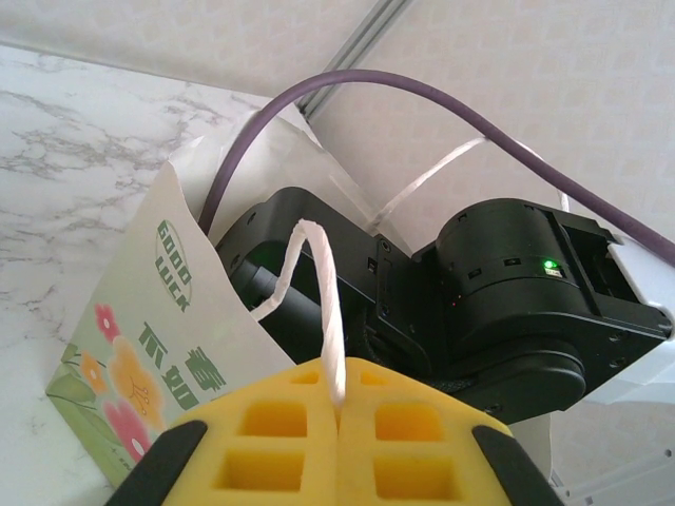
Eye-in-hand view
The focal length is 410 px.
Kindly provide the distance between the bag near (159, 349) and the point at (92, 70).
(A) 183.8 cm (B) 95.0 cm (C) 49.1 cm (D) 355.6 cm
(C)
Which of these two is further from the camera: the bag near (159, 349), the point at (567, 137)?
(A) the point at (567, 137) (B) the bag near (159, 349)
(A)
Out of the point at (193, 401) and the point at (382, 387), which is closer in?
(A) the point at (193, 401) (B) the point at (382, 387)
(B)
What's the distance to the point at (92, 70) from the camera position?
(A) 106.6 cm (B) 52.7 cm
(B)
Along the viewing direction, how far away is the point at (127, 139)?
(A) 50.1 cm (B) 26.9 cm (C) 14.4 cm
(A)
distance camera the point at (325, 139)
(A) 54.4 cm (B) 151.8 cm (C) 90.8 cm
(C)
If you stretched a string from the point at (193, 401) straight to the point at (127, 139), how long would it be?
(A) 41.4 cm (B) 83.8 cm (C) 20.5 cm (D) 169.4 cm
(A)
